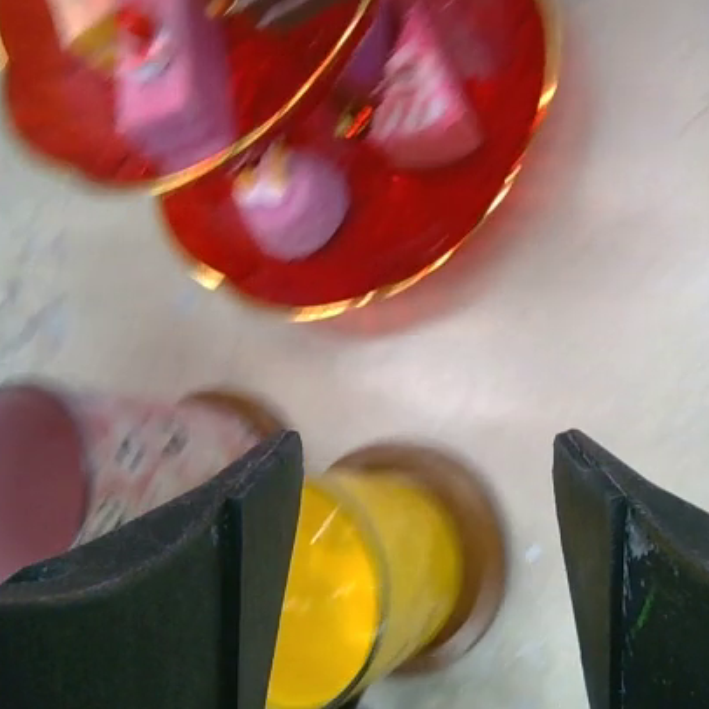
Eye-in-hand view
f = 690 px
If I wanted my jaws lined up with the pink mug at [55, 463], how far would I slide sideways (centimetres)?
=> 15.1 left
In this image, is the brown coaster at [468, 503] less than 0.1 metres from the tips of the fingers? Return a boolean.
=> false
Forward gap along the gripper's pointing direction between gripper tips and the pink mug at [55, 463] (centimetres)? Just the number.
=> 6.2
